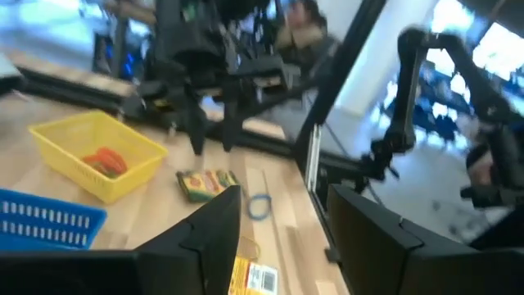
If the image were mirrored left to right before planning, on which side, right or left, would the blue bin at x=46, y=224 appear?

Right.

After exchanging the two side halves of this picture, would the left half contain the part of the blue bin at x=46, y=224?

No.

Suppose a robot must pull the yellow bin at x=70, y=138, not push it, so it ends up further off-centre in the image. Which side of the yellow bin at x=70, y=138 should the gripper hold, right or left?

Left.

